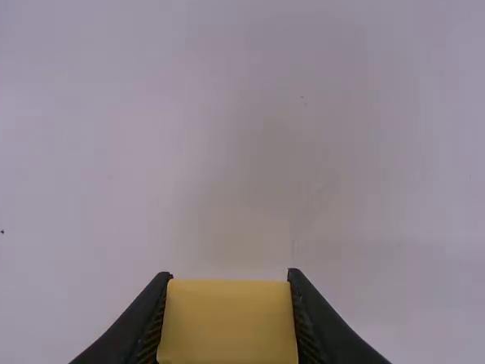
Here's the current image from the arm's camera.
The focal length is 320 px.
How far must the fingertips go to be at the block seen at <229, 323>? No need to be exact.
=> I estimate 0.02m.
